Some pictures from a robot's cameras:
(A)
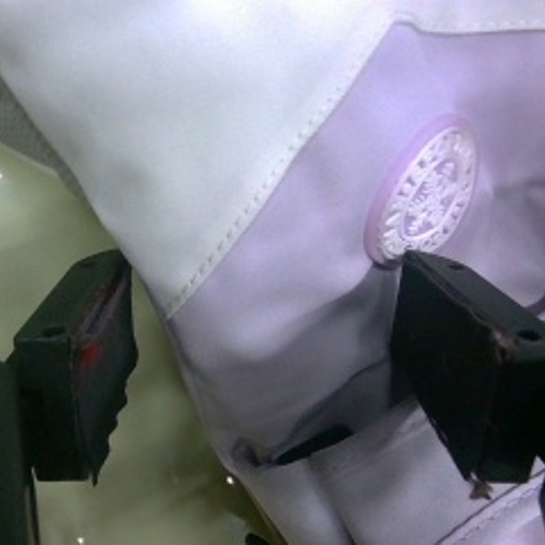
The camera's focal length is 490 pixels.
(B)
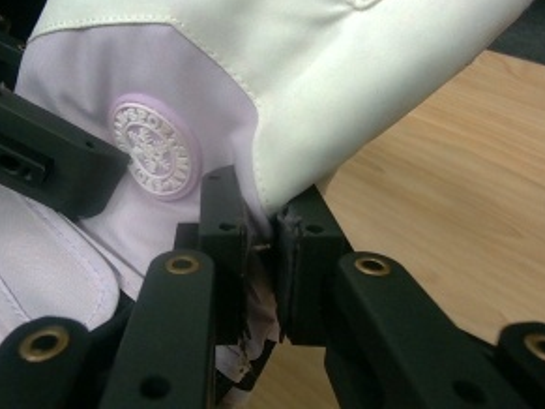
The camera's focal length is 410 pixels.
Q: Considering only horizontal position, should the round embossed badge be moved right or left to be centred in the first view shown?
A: left
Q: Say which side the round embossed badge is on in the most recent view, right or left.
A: left
